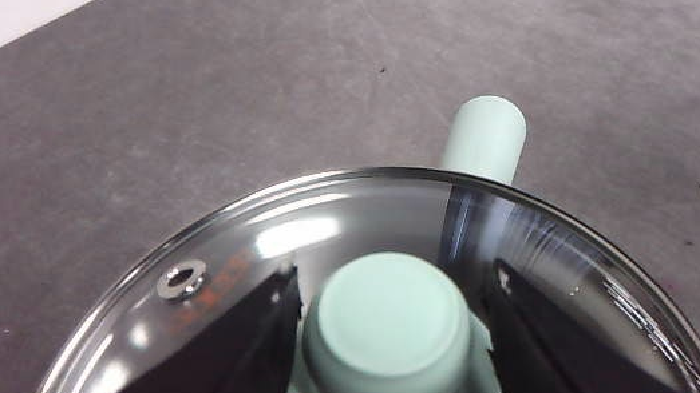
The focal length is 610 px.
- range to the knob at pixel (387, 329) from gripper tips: 18 millimetres
